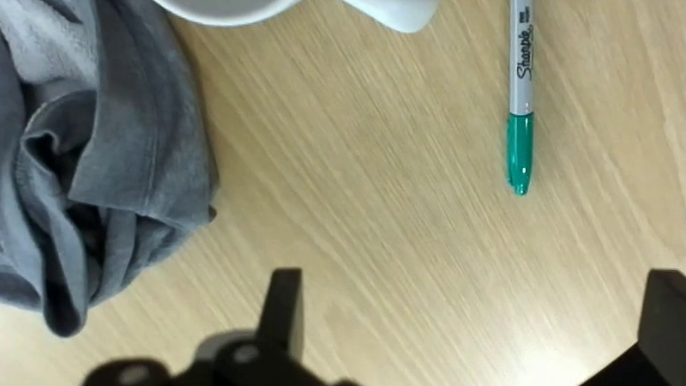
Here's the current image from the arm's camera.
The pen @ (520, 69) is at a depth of 0.329 metres.
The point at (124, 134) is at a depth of 0.331 metres.
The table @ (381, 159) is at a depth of 0.377 metres.
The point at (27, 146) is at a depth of 0.327 metres.
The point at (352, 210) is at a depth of 0.397 metres.
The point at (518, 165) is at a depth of 0.354 metres.
